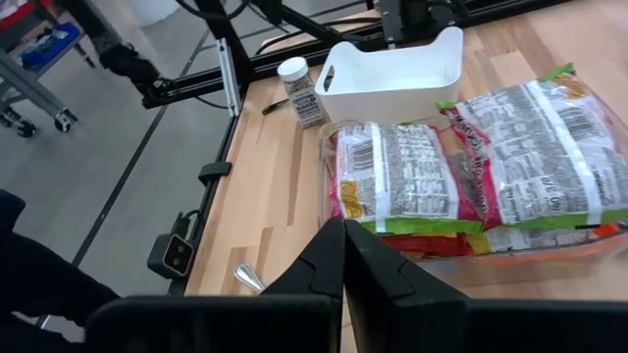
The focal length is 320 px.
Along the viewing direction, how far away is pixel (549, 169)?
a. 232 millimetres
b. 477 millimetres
a

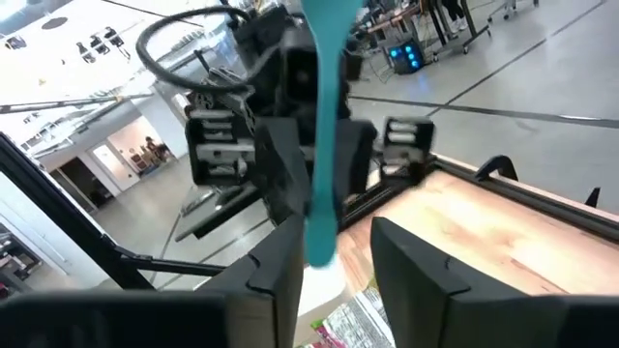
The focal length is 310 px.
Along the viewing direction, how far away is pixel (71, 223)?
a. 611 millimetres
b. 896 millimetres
a

